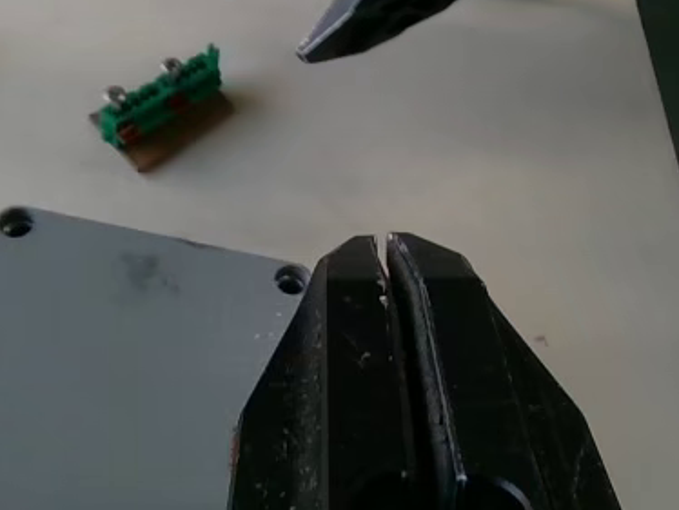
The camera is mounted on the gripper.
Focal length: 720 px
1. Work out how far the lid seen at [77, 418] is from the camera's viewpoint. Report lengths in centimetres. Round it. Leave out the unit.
13
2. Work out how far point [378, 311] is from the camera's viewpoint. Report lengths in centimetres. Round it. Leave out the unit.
7
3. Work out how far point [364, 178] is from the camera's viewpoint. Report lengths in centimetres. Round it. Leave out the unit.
25
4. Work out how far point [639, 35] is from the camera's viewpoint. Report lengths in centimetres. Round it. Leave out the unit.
33
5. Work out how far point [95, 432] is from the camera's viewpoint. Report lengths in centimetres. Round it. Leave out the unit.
13
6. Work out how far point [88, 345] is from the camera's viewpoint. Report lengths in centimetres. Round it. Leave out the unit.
14
